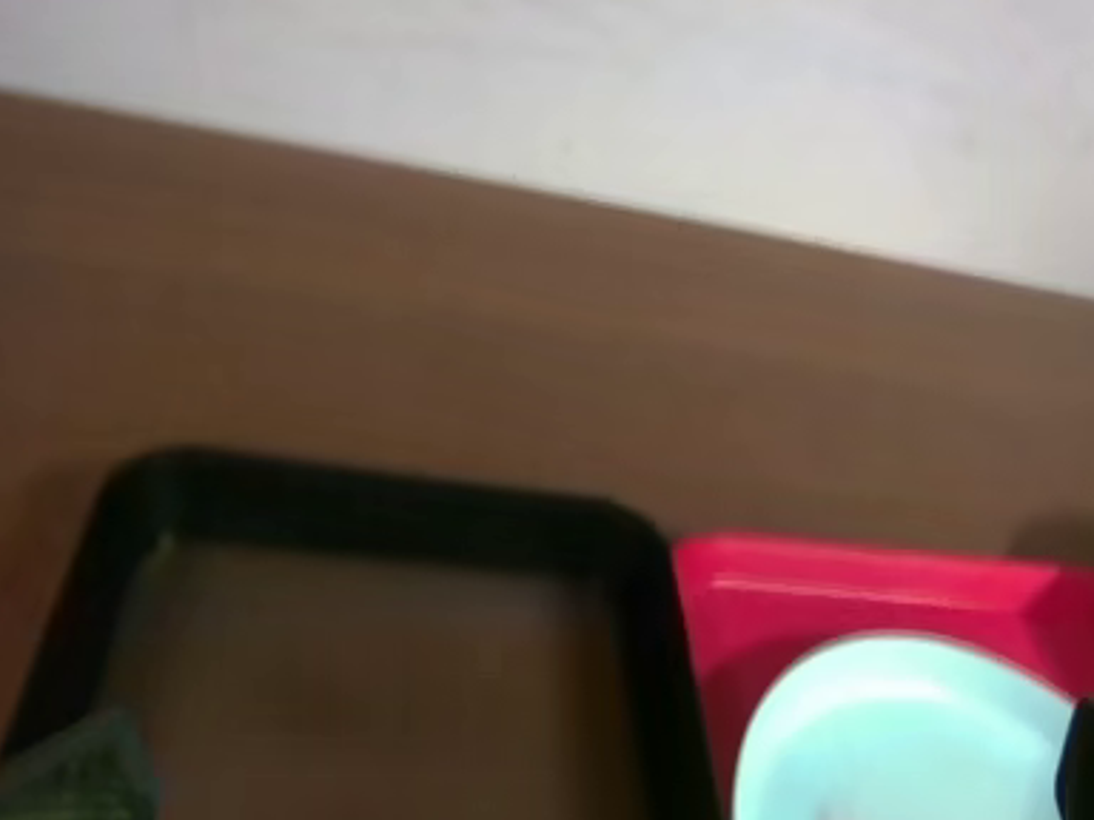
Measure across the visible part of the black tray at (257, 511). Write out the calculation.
Physical size ≈ 18.8 cm
Edge pixels: (27, 688), (694, 696)
Size in pixels = √((694 − 27)² + (696 − 688)²) = 667 px
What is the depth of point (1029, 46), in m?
0.584
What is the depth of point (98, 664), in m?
0.274
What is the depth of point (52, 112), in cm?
49.6
